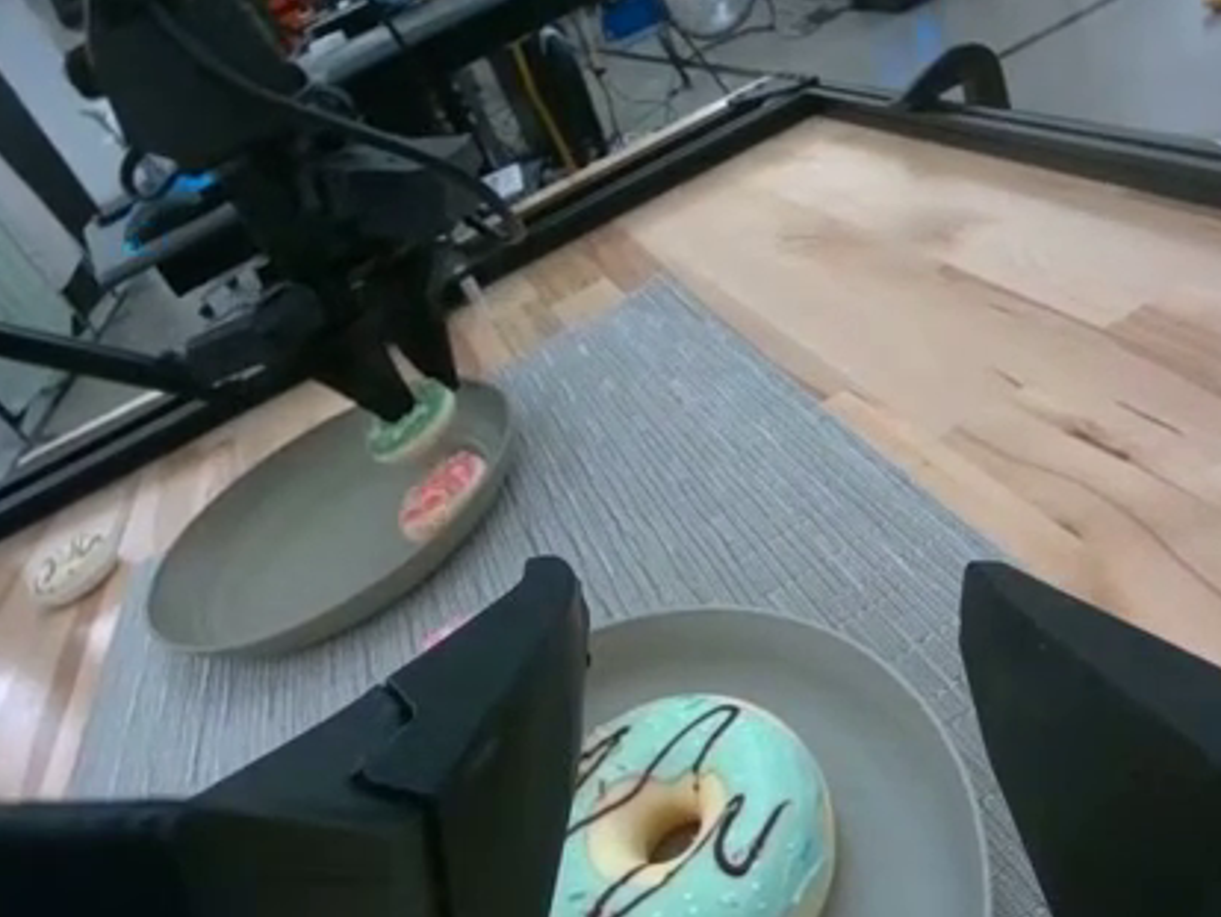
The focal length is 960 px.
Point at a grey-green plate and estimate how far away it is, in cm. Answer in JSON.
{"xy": [290, 558], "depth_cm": 47.5}
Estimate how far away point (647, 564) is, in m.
0.38
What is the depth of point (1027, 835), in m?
0.09
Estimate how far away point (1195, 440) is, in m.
0.32
